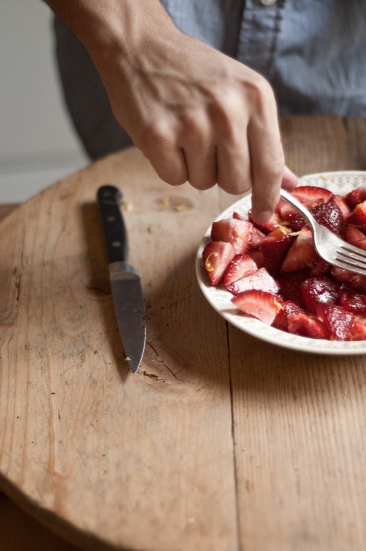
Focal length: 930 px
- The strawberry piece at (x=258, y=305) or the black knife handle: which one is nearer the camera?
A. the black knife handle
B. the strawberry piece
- B
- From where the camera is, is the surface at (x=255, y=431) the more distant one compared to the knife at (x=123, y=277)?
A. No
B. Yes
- A
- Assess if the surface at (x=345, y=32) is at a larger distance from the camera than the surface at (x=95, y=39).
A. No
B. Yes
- B
